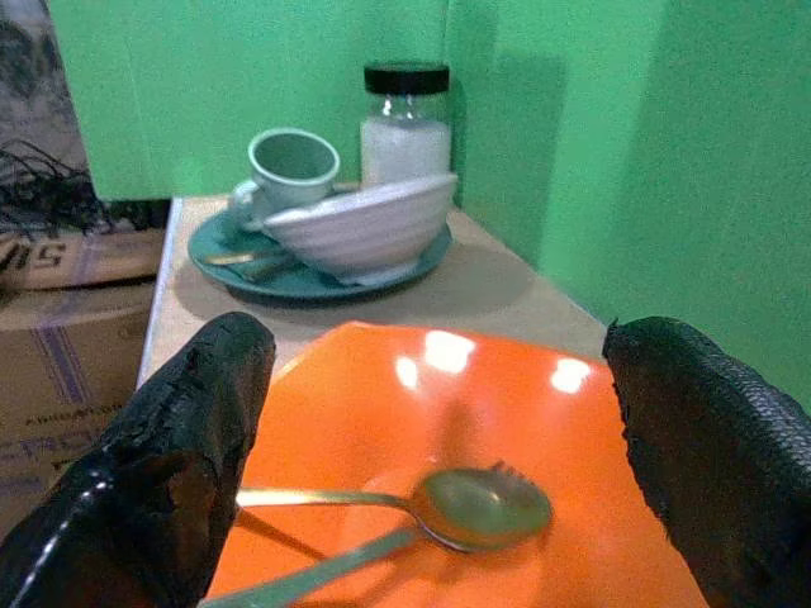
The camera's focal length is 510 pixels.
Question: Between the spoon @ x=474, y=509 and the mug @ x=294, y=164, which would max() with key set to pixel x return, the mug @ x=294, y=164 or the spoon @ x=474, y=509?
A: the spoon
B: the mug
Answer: A: the spoon

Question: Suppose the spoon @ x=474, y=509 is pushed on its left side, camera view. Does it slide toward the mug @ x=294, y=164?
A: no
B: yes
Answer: A: no

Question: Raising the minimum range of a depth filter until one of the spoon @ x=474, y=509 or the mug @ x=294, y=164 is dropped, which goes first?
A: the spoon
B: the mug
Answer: A: the spoon

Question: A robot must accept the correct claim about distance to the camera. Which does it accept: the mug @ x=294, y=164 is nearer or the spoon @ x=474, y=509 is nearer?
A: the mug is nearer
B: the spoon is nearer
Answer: B: the spoon is nearer

